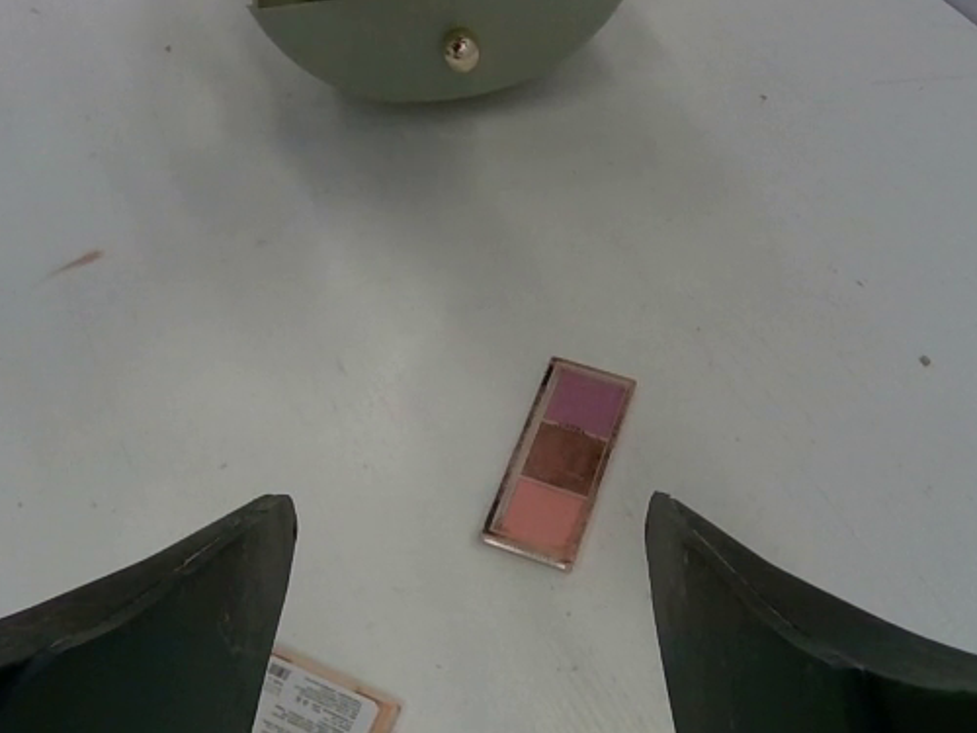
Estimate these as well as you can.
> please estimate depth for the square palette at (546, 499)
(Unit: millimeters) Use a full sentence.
The square palette at (546, 499) is at a depth of 368 millimeters.
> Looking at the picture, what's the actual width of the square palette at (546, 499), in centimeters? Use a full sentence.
A grasp on the square palette at (546, 499) requires a jaw opening of about 4.4 centimeters.
